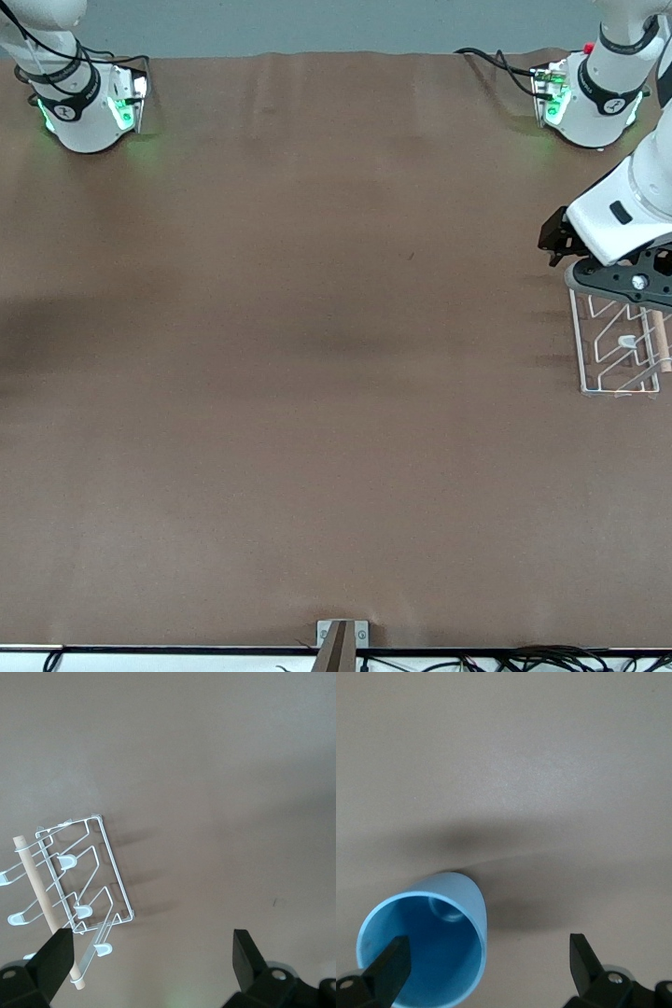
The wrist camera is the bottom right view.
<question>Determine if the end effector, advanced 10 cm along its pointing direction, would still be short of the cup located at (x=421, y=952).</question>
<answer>Nope</answer>
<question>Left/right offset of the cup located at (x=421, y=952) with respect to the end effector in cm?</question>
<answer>6.0 cm left</answer>
